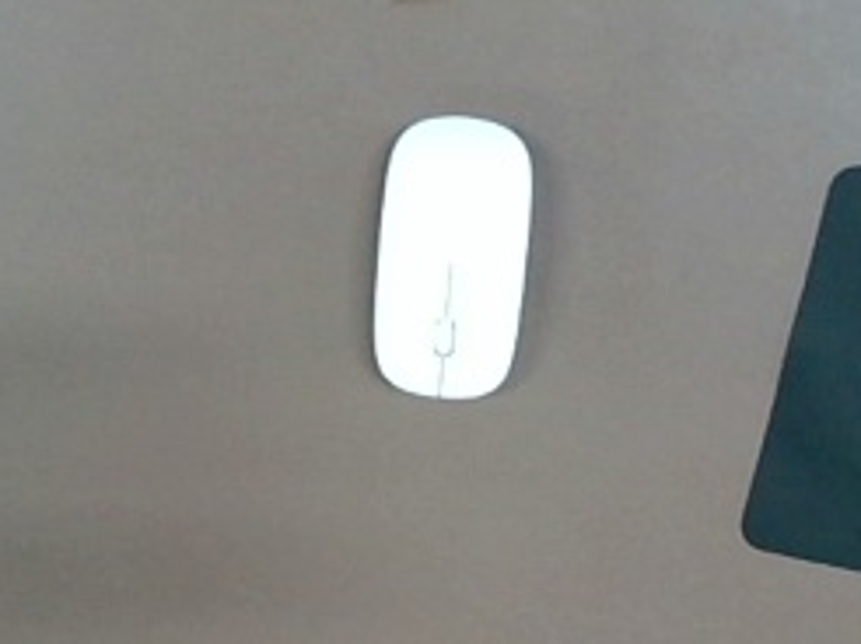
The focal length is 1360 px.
What is the true length of the mouse, not its size in pixels?
roughly 0.113 metres
I'd like to know the width of the mouse.
roughly 0.058 metres
